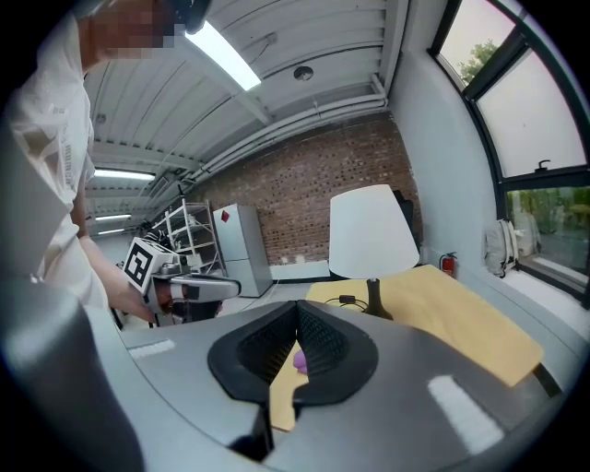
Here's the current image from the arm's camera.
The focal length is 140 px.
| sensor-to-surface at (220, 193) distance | 2.8 metres |
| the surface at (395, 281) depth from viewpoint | 0.5 metres |
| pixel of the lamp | (372, 233) |
